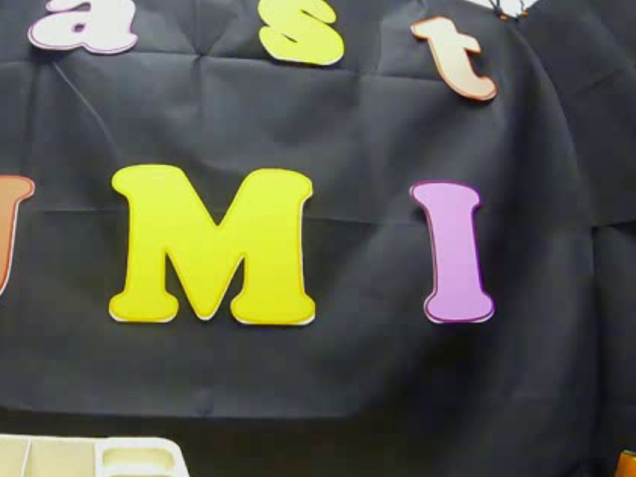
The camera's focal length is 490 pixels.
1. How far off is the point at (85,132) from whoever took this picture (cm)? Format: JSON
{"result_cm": 78.9}
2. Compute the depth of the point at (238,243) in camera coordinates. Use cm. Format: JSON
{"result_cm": 81.5}
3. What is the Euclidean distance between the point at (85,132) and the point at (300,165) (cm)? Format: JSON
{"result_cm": 40.0}
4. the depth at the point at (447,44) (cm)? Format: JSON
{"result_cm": 107.7}
